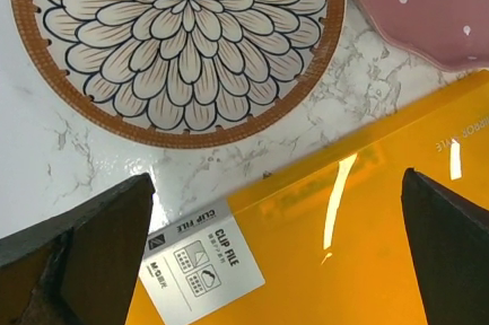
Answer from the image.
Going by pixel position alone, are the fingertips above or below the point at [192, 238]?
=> Above.
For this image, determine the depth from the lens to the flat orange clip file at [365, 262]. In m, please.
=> ~0.327 metres.
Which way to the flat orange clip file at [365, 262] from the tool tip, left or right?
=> Right.
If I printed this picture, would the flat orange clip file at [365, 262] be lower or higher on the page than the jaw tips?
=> Lower.
